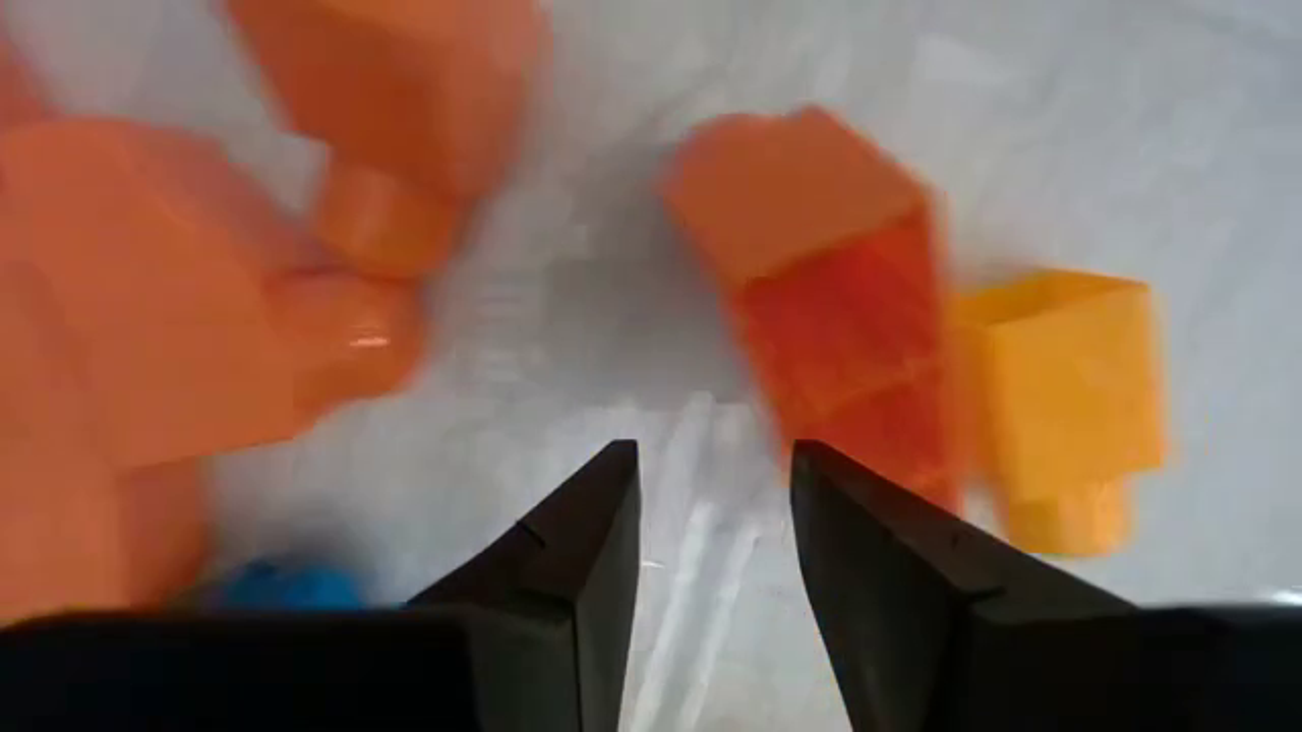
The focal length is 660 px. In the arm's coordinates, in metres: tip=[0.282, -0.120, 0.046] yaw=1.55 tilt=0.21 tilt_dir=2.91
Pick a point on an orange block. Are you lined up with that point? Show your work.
Orange block: pixel (143, 346)
Going straight down, the gripper lands at: (684, 408)
Offset right in the picture ≈ -0.107 m
Offset up in the picture ≈ 0.019 m
Picture right, in the arm's axes = (cos(yaw), sin(yaw)) = (cos(1.55), sin(1.55)) = (0.021, 1.000)
Picture up, in the arm's axes = (-sin(yaw), cos(yaw)) = (-1.000, 0.021)
Move = offset right × picture right + offset up × picture up = -0.107 × (0.021, 1.000) + 0.019 × (-1.000, 0.021) = (-0.021, -0.107) m
Target = tip + move = (0.282, -0.120) + (-0.021, -0.107) = (0.261, -0.227) m
Length of the move = √((-0.021)² + (-0.107)²) = 0.109 m
Lined up (within 0.02 m)? 0.109 ≥ 0.02, so no
